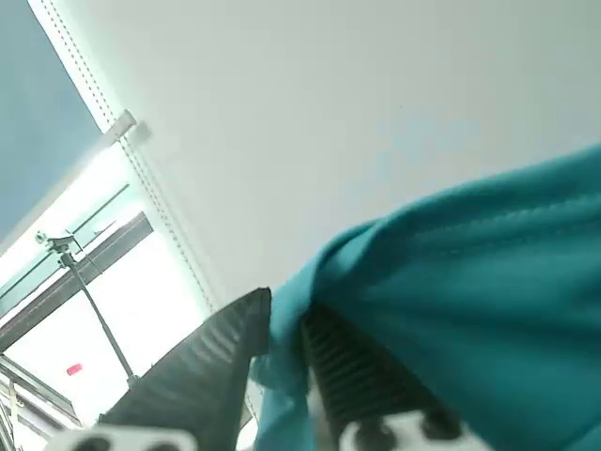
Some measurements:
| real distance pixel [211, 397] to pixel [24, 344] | 147.1 cm |
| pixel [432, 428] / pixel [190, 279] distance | 61.5 cm |
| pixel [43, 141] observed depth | 79.6 cm |
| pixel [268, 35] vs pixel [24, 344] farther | pixel [24, 344] |
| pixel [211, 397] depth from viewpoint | 8.6 cm |
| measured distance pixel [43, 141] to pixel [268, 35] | 51.7 cm |
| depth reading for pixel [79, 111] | 74.8 cm |
